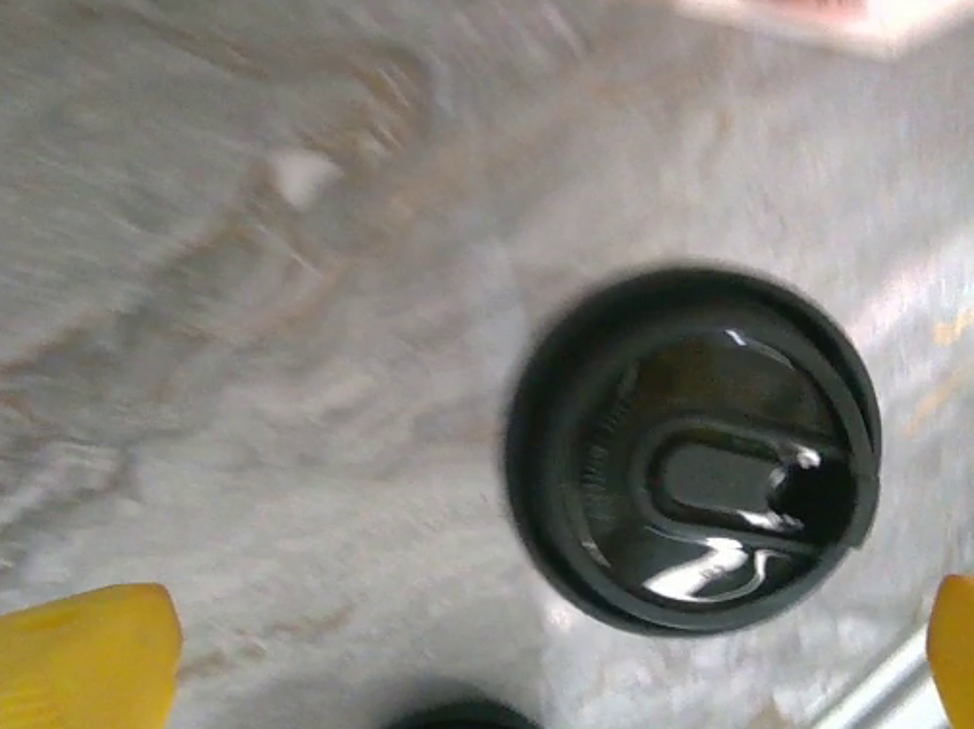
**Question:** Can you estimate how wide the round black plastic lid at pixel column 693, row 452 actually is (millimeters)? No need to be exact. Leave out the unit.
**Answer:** 81

